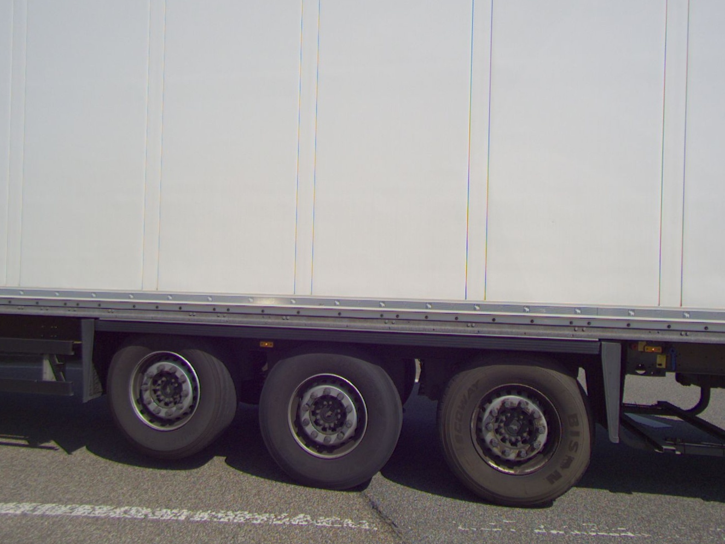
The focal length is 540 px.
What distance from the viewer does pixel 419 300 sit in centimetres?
370

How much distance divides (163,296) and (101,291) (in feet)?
1.78

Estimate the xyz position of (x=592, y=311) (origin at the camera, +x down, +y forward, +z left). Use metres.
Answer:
(0.24, 3.52, -1.47)

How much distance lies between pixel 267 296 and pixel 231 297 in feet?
0.94

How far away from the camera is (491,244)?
3.95 meters

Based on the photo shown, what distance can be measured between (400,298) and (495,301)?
0.63m

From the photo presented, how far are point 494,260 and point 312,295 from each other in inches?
53.5

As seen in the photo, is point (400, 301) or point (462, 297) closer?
point (400, 301)

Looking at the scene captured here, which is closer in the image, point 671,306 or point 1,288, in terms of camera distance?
point 671,306

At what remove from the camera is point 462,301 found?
3.98 m

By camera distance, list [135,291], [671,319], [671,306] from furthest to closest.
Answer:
[135,291], [671,319], [671,306]

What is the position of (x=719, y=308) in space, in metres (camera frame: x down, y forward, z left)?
(0.24, 3.76, -2.42)

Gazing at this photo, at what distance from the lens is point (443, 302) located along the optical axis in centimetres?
367

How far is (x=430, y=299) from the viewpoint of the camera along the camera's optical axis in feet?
12.1

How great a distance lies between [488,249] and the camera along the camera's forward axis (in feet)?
13.1

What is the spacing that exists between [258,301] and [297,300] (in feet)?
1.07

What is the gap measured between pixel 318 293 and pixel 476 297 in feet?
3.94

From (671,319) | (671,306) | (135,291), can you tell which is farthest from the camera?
(135,291)

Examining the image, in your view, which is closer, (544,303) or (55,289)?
(544,303)

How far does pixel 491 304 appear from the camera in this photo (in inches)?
143

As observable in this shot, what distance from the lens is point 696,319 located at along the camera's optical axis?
147 inches

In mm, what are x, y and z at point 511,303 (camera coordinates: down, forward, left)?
(202, 3611, -987)

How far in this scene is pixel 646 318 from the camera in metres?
3.78
